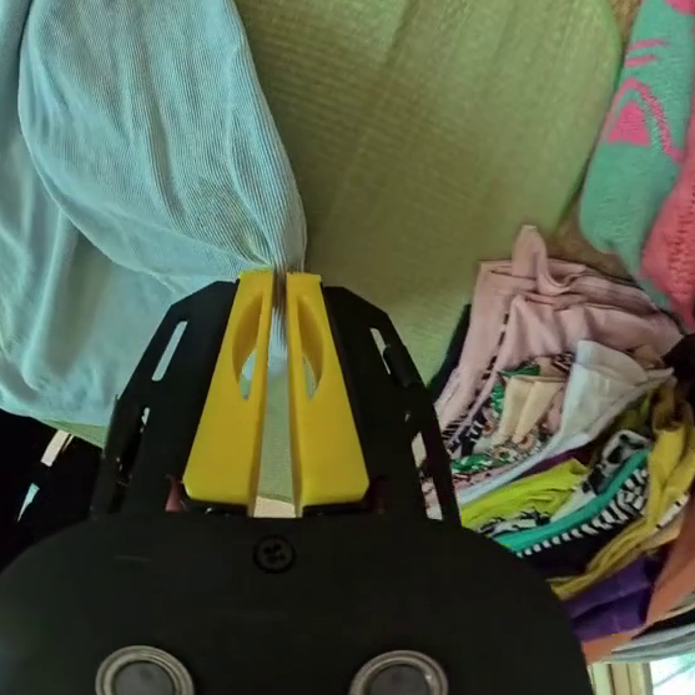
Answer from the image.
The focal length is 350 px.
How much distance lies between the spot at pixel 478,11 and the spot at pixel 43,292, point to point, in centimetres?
About 44 cm
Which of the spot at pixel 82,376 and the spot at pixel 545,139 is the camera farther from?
The spot at pixel 82,376
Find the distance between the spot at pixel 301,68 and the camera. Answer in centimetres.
About 18 cm
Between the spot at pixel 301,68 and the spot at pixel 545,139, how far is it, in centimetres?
About 19 cm
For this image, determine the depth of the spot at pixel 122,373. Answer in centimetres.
About 32 cm
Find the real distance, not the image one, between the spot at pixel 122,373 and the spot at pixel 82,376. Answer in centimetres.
About 6 cm
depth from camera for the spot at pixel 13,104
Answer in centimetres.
About 15 cm
